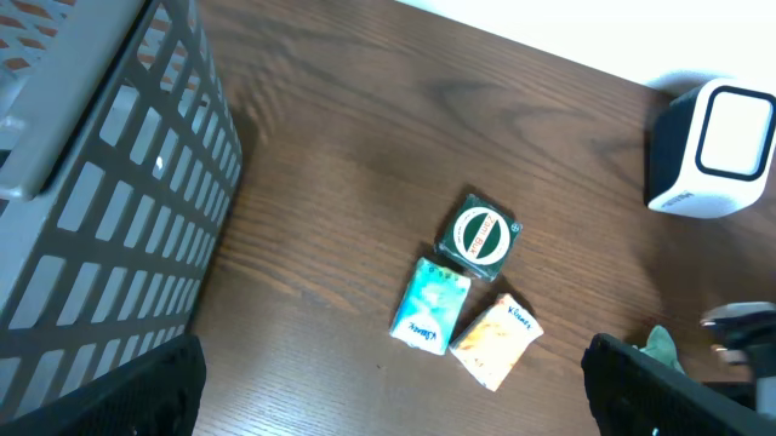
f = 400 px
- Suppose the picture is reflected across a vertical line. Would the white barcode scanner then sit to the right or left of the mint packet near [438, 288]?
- left
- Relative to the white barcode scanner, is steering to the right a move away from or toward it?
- toward
